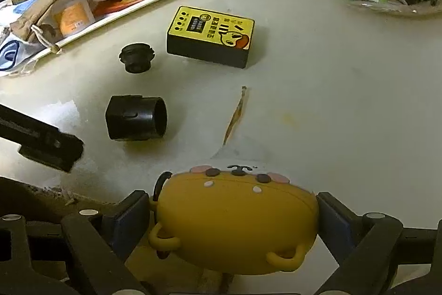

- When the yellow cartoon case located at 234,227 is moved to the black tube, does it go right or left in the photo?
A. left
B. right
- A
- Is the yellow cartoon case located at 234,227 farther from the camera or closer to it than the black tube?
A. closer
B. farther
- A
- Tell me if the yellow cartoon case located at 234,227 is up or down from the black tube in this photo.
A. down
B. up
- A
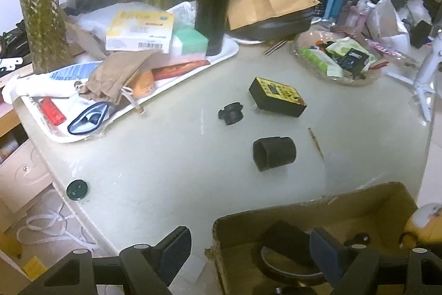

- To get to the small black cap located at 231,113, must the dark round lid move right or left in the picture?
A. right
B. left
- A
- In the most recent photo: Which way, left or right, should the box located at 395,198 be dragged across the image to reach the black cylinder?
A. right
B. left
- B
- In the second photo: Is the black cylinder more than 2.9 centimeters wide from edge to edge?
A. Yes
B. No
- A
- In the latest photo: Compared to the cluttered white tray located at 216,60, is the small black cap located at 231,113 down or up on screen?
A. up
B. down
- B
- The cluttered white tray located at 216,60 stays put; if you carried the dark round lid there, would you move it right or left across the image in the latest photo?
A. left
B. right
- B
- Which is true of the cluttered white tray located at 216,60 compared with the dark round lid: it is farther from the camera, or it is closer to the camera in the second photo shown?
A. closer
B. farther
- B
